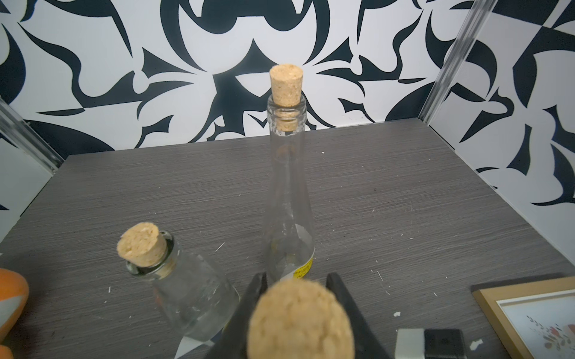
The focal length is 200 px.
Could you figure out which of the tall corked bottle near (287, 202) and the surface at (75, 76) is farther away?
the surface at (75, 76)
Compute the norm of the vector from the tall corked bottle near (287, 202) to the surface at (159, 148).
approximately 562 mm
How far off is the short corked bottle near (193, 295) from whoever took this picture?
approximately 169 mm
